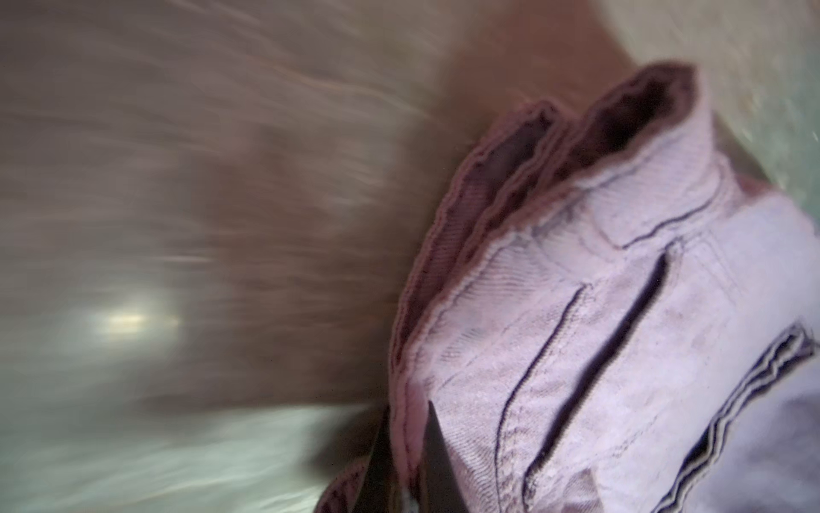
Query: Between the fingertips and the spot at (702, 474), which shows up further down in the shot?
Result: the spot at (702, 474)
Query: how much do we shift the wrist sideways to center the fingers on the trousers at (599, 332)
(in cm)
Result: 7.5 to the right
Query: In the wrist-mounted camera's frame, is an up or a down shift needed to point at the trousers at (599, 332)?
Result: up
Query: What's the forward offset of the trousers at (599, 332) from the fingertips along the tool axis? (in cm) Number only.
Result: 2.4
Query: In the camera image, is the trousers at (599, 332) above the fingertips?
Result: yes
